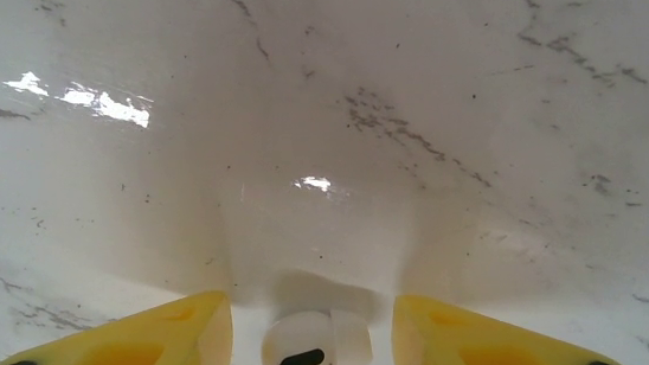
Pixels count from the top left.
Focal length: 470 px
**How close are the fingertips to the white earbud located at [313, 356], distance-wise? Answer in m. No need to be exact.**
Distance is 0.01 m.

